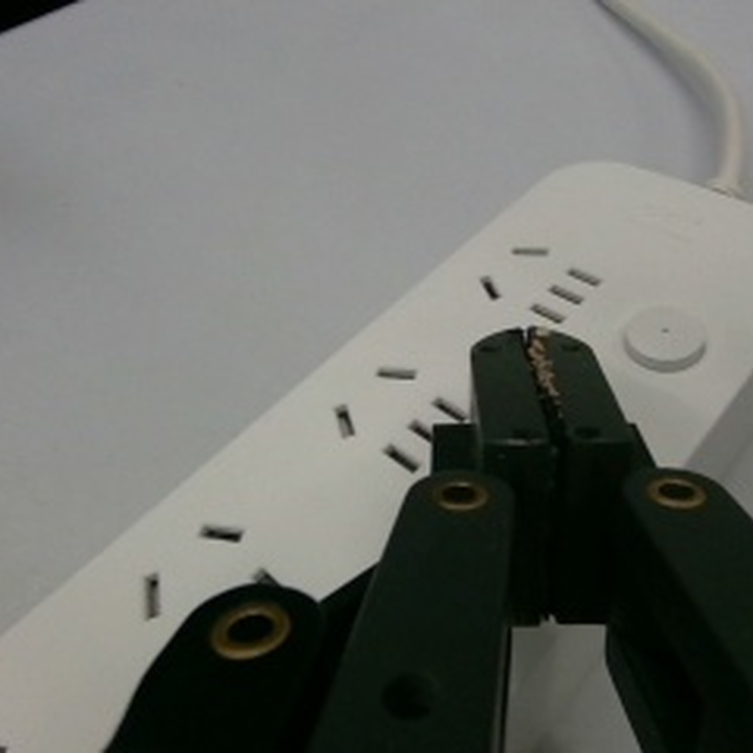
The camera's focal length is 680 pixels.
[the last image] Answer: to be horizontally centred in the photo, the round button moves left.
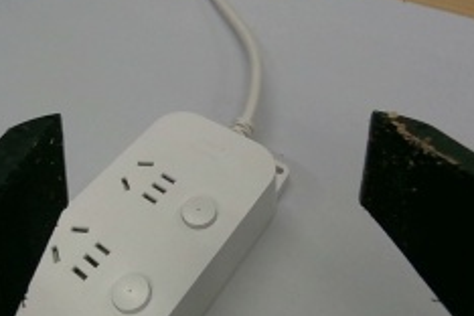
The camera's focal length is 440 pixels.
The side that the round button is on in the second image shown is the left.
